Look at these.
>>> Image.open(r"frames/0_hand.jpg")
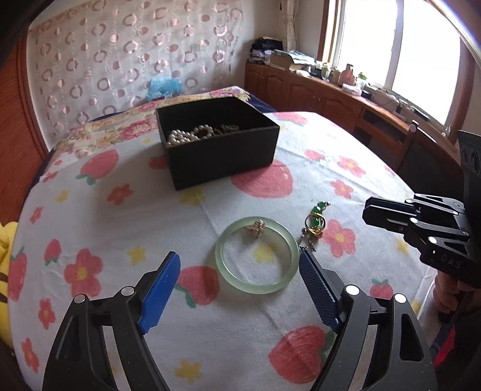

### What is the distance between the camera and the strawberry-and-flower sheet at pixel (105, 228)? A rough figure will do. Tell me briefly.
It's 155 mm away.

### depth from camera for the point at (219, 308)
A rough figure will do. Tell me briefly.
Close to 122 mm.

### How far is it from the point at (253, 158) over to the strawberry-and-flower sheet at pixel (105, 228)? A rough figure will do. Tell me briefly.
Around 184 mm, point to point.

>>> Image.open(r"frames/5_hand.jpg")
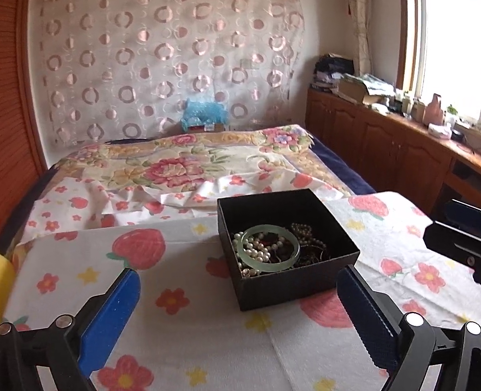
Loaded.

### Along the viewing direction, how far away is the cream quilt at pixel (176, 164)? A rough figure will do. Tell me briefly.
Its depth is about 1133 mm.

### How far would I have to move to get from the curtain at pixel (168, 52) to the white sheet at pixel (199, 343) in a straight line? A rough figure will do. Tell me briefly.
Estimated: 2005 mm.

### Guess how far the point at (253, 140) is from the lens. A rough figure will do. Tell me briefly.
1373 mm from the camera.

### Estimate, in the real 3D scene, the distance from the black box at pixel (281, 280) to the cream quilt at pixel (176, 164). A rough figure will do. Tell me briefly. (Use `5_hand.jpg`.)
It comes to 1007 mm.

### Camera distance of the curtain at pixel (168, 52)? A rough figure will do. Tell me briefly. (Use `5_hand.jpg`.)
Looks like 1652 mm.

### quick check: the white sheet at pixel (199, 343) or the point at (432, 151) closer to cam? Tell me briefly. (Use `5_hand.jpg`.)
Going with the white sheet at pixel (199, 343).

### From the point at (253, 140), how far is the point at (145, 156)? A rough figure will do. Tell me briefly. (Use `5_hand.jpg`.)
That's roughly 601 mm.

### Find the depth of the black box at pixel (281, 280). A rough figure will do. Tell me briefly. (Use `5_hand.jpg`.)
Close to 213 mm.

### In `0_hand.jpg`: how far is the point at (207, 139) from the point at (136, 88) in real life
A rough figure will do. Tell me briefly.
1980 mm

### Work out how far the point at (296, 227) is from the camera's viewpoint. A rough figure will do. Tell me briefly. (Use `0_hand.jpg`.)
Approximately 175 mm.

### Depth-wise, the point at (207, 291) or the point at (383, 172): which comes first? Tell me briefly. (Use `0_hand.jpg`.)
The closer one is the point at (207, 291).

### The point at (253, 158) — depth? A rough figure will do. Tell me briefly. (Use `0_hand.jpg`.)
That's 212 mm.

